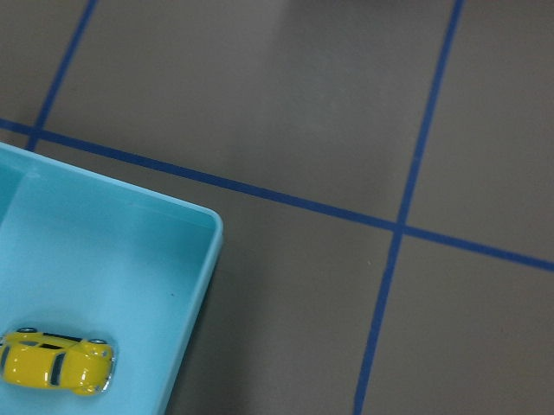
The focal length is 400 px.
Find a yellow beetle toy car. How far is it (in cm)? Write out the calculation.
Location: (45, 360)
Opposite edges: (51, 388), (59, 334)
Size in the image = sqrt((59 - 51)^2 + (388 - 334)^2) = 55 px
True size ≈ 5.0 cm
Depth = focal length * true size / size in the image = 400 * 5.0 / 55 = 36.4 cm
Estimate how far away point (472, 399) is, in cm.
39.9
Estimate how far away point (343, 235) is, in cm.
42.0
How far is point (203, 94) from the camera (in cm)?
43.9
